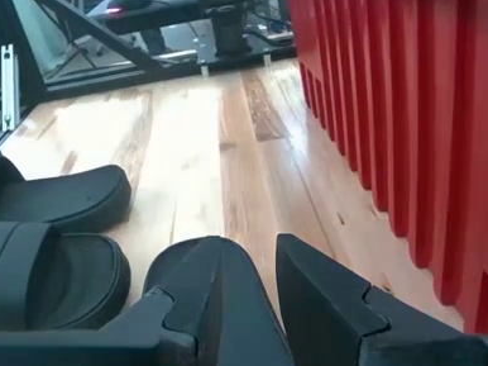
(1) Which edge of the photo, right or left, is the bin near (455, 38) farther from?
Solution: left
(2) If we cropped this photo down to only its right half, would the part of the bin near (455, 38) still be in it?
Solution: yes
